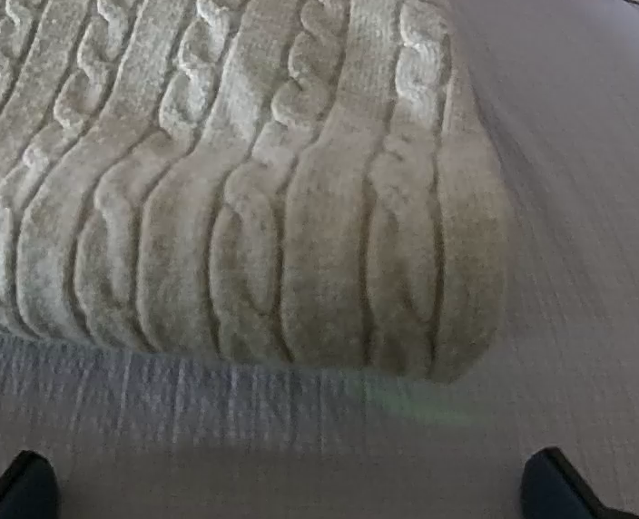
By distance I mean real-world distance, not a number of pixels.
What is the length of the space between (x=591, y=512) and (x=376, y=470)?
4.8cm

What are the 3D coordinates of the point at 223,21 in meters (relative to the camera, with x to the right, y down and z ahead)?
(-0.023, -0.060, 0.130)

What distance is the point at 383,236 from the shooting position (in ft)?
0.310

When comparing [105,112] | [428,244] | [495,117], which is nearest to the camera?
[428,244]

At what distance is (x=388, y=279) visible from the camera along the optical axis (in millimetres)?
94

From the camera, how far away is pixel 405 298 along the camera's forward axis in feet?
0.313

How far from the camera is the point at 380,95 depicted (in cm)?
12.1

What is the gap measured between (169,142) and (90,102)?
27 millimetres

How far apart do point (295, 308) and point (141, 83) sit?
68 millimetres

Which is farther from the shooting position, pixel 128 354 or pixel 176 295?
pixel 128 354

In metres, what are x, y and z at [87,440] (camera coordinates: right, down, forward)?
(-0.052, 0.040, 0.113)

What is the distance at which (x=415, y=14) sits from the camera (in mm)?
139

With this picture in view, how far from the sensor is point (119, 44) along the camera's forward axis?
0.128 m

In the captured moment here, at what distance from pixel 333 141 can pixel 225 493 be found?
7.5 cm

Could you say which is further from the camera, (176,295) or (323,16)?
(323,16)

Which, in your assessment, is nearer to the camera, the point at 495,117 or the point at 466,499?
the point at 466,499

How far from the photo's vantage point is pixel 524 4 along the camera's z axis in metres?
0.264

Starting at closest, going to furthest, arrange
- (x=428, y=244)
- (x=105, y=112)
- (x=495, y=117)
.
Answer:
(x=428, y=244) → (x=105, y=112) → (x=495, y=117)

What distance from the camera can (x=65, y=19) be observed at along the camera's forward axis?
0.131 metres

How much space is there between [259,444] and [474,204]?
6.7cm

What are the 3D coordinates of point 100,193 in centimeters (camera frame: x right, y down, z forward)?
(-4.0, -1.3, 9.8)

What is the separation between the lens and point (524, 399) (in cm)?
12.7
